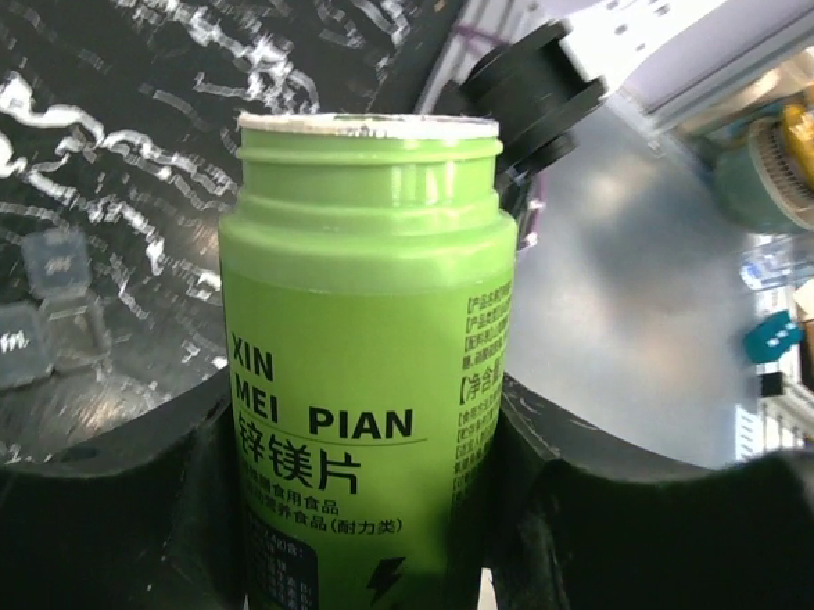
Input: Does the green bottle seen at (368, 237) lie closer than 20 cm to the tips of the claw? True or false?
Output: True.
